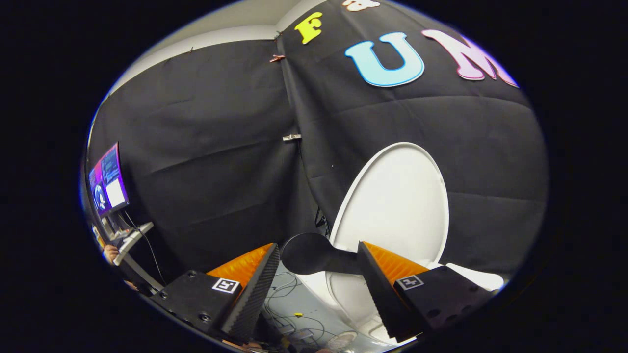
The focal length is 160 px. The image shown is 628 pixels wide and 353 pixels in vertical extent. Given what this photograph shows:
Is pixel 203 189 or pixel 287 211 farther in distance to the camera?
pixel 287 211

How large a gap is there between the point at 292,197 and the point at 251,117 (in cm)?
75.8

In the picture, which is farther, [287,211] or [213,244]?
[287,211]

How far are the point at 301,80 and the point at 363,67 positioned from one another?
56.7cm

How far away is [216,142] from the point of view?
823 mm

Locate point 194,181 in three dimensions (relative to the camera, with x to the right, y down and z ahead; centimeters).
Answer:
(-74.0, -0.9, 75.8)

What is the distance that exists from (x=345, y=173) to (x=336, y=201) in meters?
0.306

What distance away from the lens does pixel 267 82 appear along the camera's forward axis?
0.957m

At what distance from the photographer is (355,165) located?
3.103ft

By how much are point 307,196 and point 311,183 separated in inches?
5.83

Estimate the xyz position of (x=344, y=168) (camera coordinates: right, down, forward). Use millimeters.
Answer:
(171, -110, 1048)

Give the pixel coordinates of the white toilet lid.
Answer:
(400, 206)

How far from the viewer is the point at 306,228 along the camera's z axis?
4.523ft

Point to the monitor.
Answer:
(108, 180)

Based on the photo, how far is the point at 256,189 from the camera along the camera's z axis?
1050 millimetres

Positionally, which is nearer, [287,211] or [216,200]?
[216,200]

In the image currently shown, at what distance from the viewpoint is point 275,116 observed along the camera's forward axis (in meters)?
1.066

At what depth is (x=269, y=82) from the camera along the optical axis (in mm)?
967

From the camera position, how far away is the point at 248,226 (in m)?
1.031
